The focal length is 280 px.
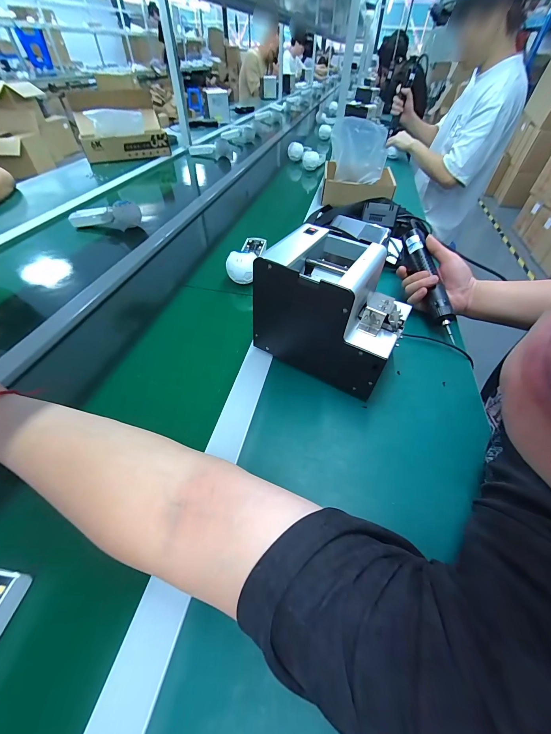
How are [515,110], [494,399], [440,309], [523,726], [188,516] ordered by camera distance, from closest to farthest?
[523,726] < [188,516] < [494,399] < [440,309] < [515,110]

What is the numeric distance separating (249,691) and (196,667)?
4.3cm

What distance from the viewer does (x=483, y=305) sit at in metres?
0.468

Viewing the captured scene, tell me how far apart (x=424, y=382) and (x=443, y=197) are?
1.209 meters

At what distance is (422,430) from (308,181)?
1125mm

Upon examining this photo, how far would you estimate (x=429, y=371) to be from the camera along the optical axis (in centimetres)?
42.0

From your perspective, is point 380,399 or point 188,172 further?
point 188,172

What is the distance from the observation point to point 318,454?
324 mm

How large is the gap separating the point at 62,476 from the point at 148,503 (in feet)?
0.258

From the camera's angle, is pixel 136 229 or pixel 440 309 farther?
pixel 136 229

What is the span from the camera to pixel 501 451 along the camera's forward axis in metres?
0.275

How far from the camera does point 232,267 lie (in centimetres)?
53.9

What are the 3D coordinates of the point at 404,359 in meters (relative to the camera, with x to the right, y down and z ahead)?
(0.199, -0.009, 0.432)

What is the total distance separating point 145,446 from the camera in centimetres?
25.4

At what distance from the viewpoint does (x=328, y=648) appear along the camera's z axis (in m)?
0.151

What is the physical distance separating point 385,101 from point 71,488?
2.779 m

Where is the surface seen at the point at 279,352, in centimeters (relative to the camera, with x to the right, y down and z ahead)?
(0.7, -1.8, 40.9)

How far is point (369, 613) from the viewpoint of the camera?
0.149 m

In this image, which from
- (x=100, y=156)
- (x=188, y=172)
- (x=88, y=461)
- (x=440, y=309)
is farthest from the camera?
(x=188, y=172)

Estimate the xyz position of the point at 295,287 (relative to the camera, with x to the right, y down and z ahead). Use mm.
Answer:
(24, -88, 324)

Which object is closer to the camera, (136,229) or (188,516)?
(188,516)

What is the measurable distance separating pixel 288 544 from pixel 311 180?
1283mm

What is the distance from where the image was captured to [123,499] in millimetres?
220
